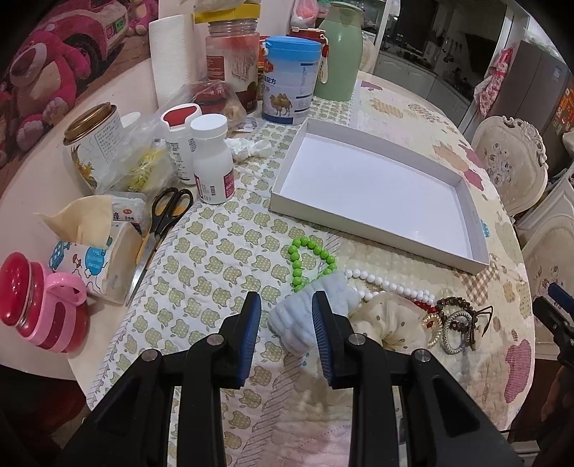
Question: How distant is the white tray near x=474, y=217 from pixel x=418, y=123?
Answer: 14.9 inches

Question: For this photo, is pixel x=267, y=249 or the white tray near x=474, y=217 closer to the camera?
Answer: pixel x=267, y=249

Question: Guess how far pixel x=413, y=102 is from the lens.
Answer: 24.2 inches

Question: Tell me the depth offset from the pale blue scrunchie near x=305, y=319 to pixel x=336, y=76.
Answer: 9.9 inches

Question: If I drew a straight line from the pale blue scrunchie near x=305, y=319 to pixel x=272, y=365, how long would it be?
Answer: 2.3 inches

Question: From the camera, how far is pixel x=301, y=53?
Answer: 10.4 inches

